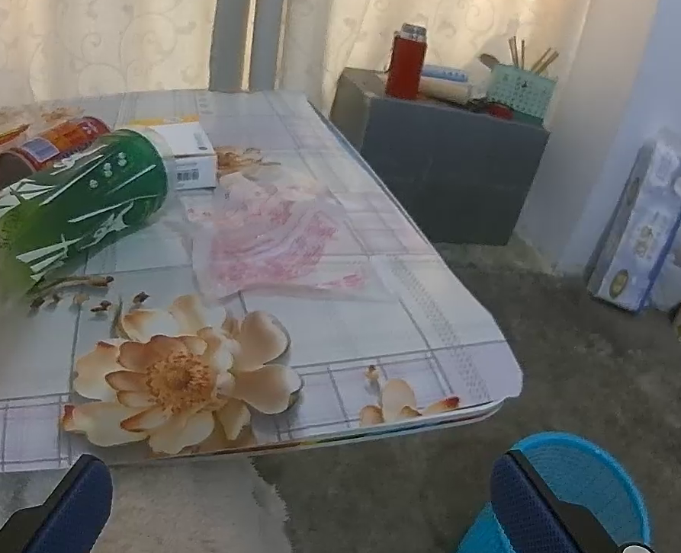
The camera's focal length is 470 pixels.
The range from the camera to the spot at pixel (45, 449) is 17.0 cm.
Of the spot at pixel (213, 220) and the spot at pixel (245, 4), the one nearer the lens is the spot at pixel (213, 220).
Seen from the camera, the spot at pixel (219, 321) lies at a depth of 25.9 cm.
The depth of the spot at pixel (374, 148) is 112.0 cm.
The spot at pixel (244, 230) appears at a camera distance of 34.2 cm.
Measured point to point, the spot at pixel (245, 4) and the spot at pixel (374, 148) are 49.0 cm apart.
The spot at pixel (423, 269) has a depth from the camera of 34.4 cm.
